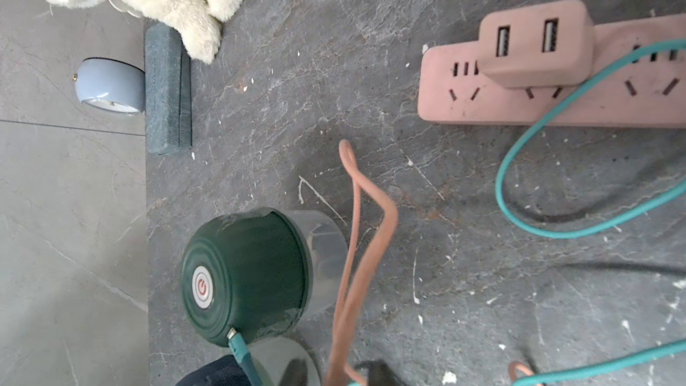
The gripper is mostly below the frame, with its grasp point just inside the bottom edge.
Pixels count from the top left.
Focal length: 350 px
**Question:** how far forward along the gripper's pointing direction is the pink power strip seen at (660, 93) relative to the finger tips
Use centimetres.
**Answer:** The pink power strip seen at (660, 93): 9.4 centimetres.

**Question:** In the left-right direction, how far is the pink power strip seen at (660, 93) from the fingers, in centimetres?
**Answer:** My estimate is 14.1 centimetres right.

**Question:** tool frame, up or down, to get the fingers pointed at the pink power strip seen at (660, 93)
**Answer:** Shift up.

